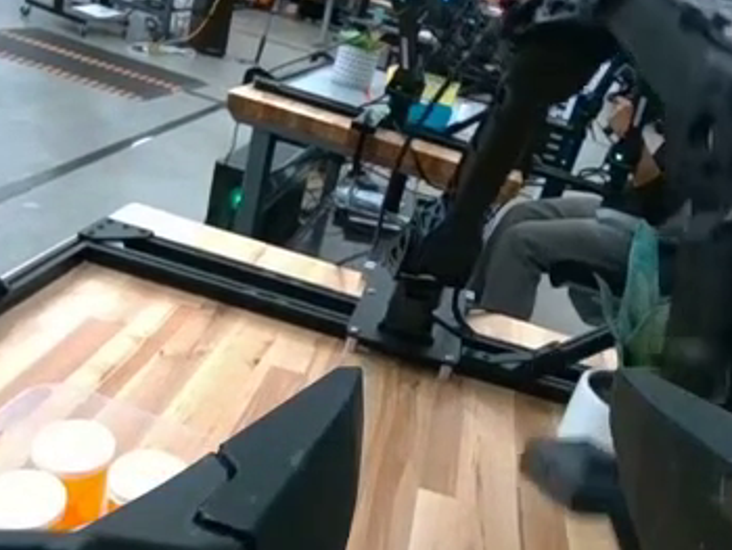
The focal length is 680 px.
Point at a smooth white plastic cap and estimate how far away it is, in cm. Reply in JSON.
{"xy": [147, 467], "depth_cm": 40.5}
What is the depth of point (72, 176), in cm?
295.3
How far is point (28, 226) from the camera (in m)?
2.465
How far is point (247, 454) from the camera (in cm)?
7.5
